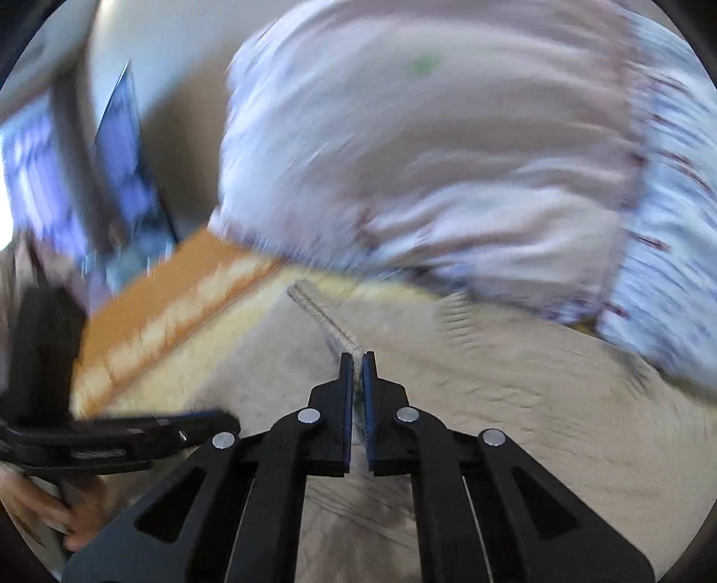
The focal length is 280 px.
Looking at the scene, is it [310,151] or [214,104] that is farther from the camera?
[214,104]

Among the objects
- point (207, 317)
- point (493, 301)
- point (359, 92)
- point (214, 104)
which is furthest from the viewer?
point (214, 104)

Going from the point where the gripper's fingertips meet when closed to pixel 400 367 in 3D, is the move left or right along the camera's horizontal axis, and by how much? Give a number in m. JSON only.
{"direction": "right", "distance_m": 0.029}

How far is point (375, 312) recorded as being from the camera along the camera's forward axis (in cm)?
23.0

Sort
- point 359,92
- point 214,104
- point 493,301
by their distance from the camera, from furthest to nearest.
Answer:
1. point 214,104
2. point 493,301
3. point 359,92

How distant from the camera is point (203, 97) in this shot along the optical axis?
45.0 cm

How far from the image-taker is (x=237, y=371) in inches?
8.05

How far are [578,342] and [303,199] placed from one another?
280mm

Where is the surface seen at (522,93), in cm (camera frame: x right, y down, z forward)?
(12.0, -14.4, 13.5)

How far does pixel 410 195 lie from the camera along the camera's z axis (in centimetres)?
21.8

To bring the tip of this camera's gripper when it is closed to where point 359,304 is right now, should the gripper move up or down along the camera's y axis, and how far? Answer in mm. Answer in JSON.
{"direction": "up", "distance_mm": 25}

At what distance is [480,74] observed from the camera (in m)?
0.138

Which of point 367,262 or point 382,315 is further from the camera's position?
point 367,262

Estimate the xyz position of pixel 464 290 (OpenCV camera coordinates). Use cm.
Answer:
(9.2, -0.1, 22.4)

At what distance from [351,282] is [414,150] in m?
0.142

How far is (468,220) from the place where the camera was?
0.197 m

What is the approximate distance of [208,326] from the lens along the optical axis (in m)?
0.257

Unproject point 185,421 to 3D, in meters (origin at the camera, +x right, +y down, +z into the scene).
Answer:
(-0.100, 0.076, 0.125)

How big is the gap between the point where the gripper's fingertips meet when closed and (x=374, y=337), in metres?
0.082

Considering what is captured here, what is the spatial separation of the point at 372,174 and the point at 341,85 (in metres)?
0.082

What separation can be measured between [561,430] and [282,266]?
0.324m

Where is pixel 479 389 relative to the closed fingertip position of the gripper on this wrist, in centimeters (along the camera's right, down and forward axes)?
(8.2, 3.0, 3.8)

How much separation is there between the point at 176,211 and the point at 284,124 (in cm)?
75.0

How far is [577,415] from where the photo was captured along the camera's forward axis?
0.433 feet

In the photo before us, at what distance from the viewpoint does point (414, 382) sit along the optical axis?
179mm

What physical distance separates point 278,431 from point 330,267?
9.55 inches

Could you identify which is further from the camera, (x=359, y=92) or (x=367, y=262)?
(x=367, y=262)
